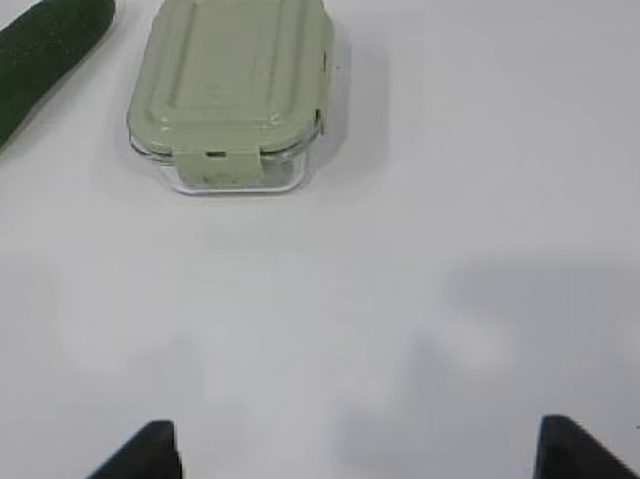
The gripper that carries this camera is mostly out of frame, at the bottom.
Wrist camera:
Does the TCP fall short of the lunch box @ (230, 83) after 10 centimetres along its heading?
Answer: Yes
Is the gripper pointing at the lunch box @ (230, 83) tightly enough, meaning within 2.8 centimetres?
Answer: No
